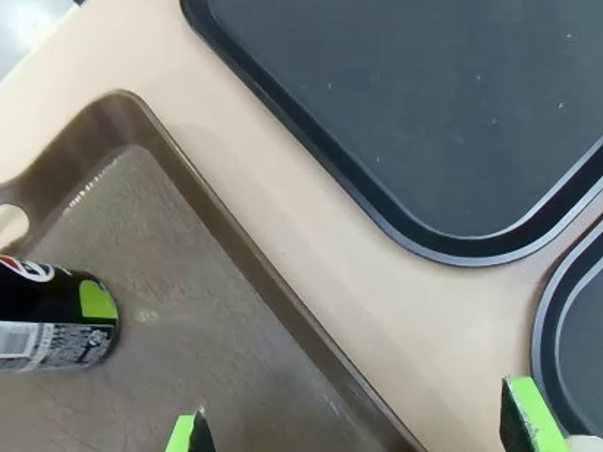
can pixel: (0, 320)
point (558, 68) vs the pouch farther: not visible
